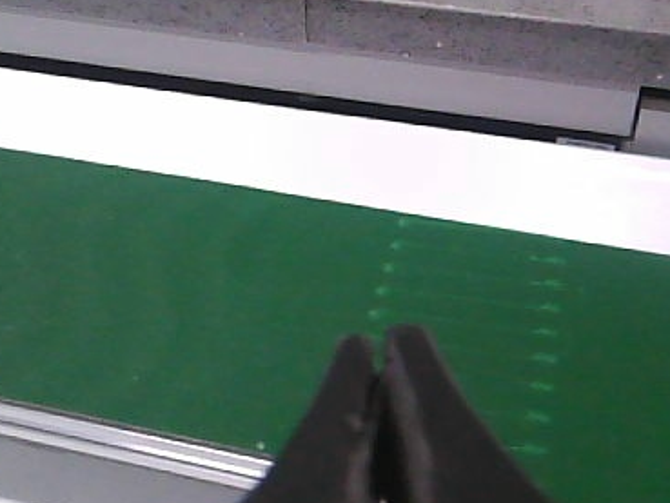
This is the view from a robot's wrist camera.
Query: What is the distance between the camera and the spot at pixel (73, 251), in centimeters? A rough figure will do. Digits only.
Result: 43
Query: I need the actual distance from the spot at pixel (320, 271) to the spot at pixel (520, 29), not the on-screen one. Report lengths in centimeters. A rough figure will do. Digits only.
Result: 23
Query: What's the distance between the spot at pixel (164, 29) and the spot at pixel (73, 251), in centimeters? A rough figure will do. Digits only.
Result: 25
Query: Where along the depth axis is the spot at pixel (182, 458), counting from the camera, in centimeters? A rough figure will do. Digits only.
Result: 36
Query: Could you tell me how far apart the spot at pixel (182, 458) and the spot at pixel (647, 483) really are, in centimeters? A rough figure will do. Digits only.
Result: 17
